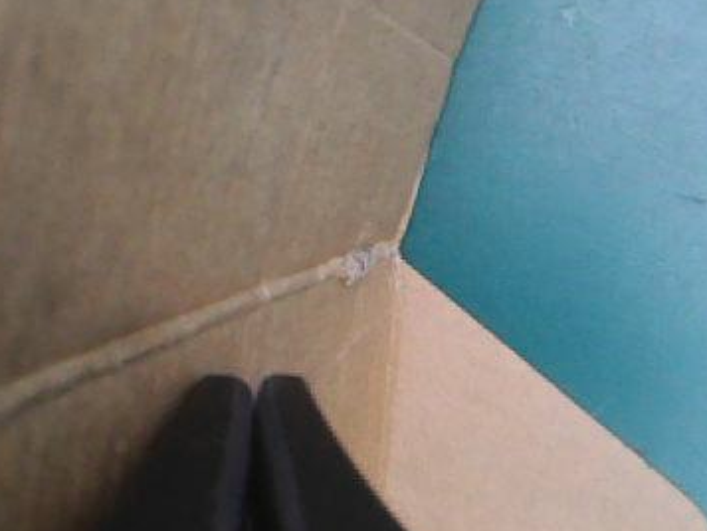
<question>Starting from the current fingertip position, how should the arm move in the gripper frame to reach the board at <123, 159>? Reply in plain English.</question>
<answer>0.012 metres to the left, 0.044 metres up and 0.016 metres back, relative to the hand.</answer>
